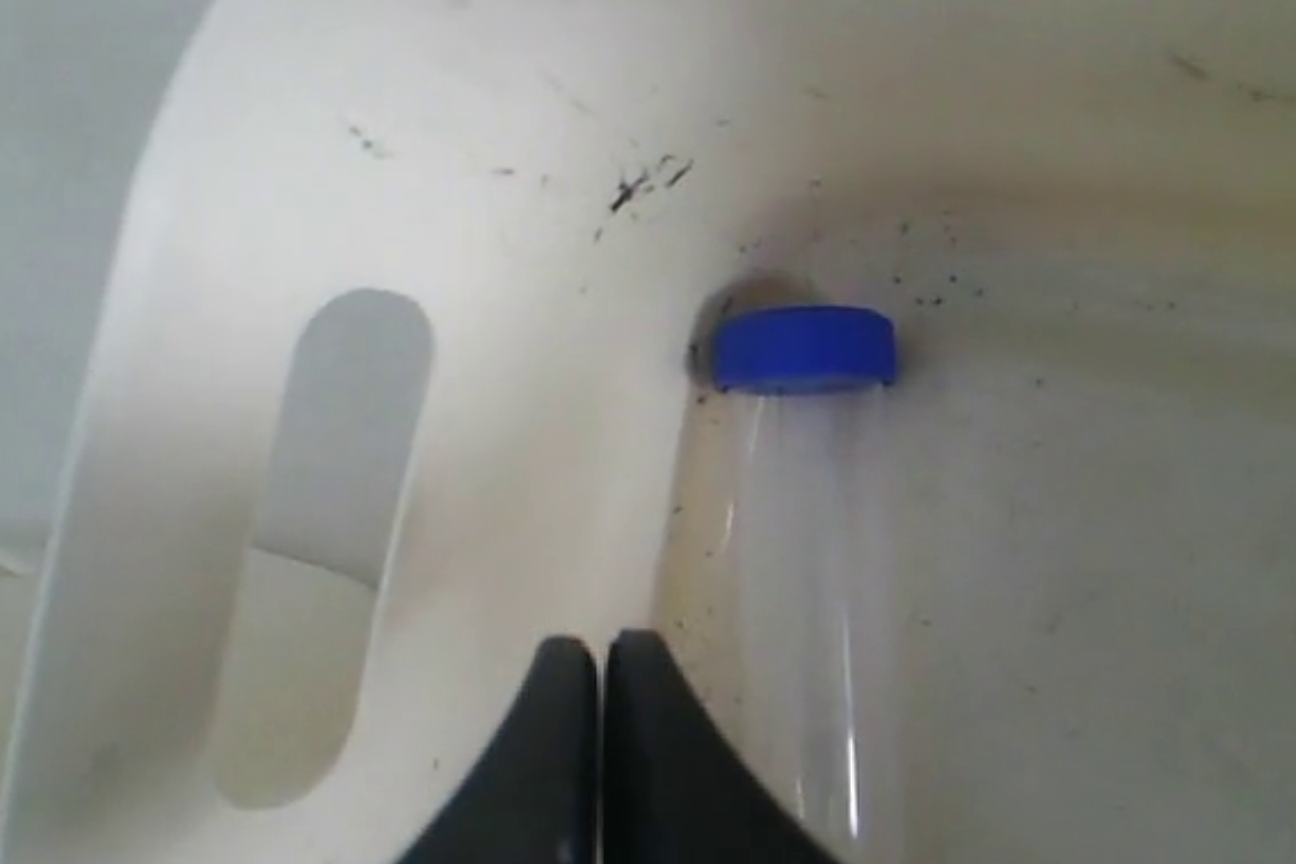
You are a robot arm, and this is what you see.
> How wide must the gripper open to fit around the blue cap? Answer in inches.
~0.7 in
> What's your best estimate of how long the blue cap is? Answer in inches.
~1.3 in
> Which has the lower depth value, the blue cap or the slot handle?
The blue cap
